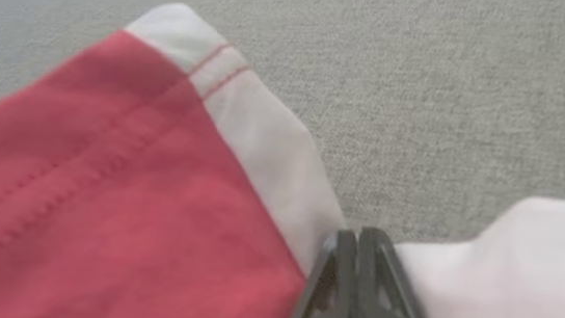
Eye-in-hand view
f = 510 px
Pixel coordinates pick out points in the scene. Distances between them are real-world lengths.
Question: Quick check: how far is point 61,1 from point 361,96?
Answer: Roughly 235 mm.

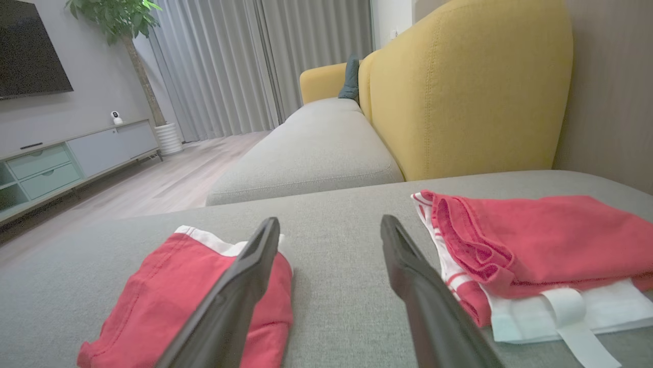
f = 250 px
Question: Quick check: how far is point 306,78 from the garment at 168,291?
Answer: Roughly 2912 mm.

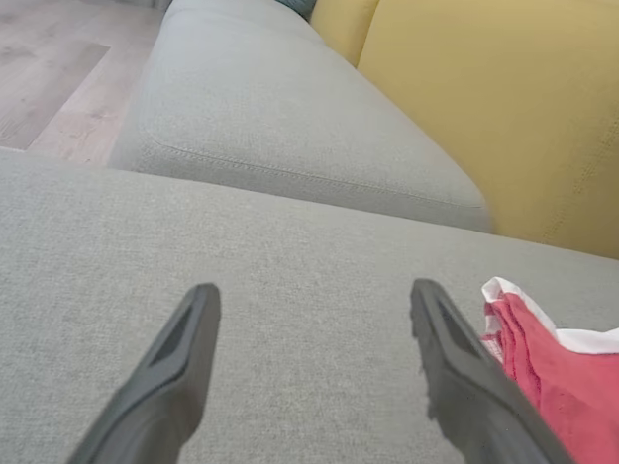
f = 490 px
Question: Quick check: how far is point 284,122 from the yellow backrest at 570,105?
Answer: Roughly 414 mm.

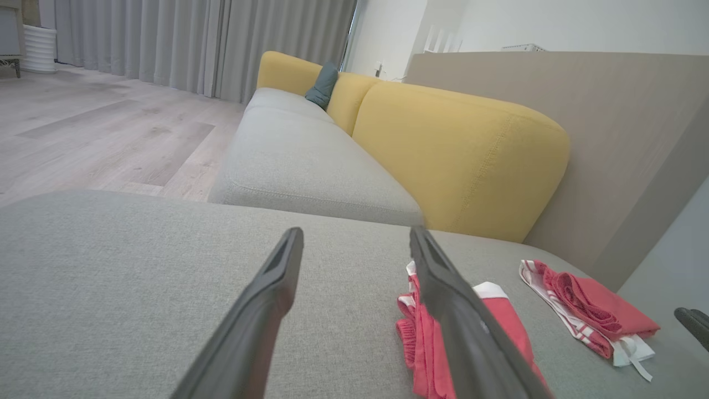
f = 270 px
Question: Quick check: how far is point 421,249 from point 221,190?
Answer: Roughly 612 mm.

